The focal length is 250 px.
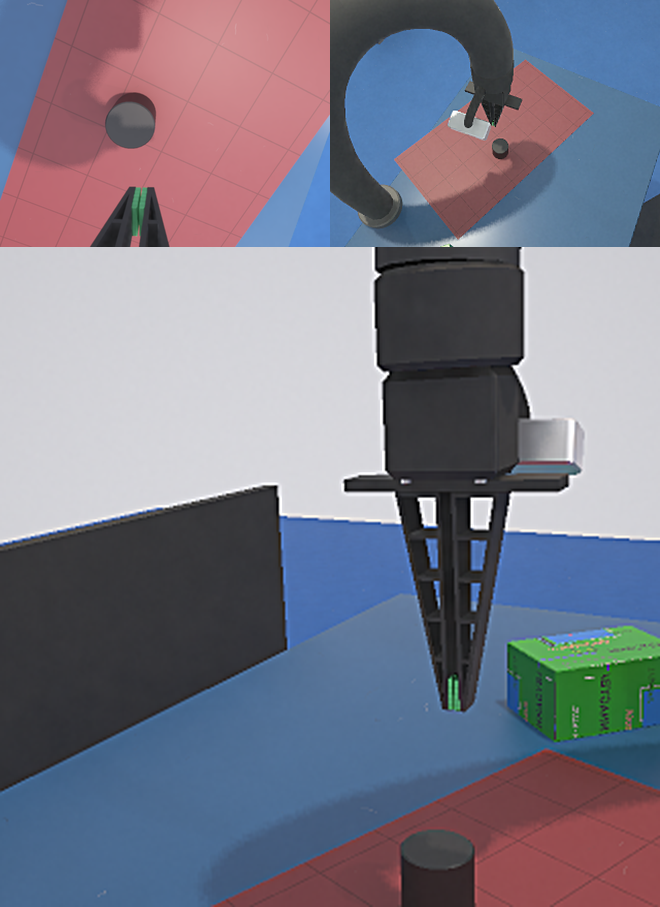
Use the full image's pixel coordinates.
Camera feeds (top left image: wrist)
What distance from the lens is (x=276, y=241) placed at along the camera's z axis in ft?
0.902

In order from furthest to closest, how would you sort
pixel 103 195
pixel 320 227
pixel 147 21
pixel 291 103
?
pixel 320 227 → pixel 103 195 → pixel 291 103 → pixel 147 21

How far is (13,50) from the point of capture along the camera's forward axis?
0.209 m

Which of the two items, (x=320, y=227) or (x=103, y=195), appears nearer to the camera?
(x=103, y=195)

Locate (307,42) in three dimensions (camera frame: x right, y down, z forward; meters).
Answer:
(0.117, -0.066, 0.209)

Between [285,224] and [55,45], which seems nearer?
[55,45]

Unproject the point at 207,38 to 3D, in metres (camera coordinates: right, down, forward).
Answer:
(0.034, -0.069, 0.207)

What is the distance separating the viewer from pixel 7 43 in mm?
207

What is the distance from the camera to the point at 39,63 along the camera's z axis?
0.698 ft

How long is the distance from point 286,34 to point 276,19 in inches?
0.59

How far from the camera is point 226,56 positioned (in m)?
0.212

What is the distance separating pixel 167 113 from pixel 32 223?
182 mm

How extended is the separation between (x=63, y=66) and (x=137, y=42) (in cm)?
6.5

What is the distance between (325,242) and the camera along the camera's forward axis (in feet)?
3.905

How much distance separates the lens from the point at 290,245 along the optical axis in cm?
119.4

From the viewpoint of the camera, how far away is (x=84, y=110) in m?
0.224

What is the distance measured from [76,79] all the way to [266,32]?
16.2cm
